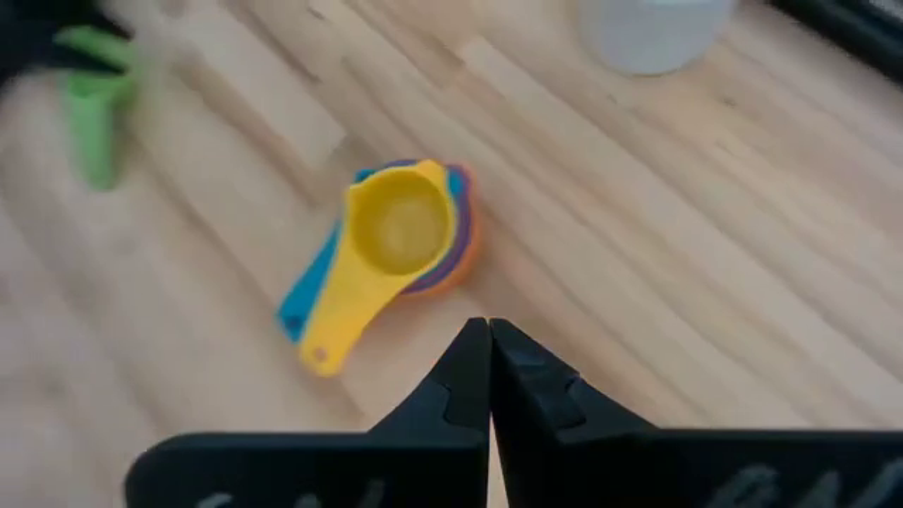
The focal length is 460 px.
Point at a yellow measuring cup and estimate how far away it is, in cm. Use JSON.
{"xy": [400, 220], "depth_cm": 27.5}
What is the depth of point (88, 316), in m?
0.38
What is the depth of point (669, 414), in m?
0.28
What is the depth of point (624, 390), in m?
0.29
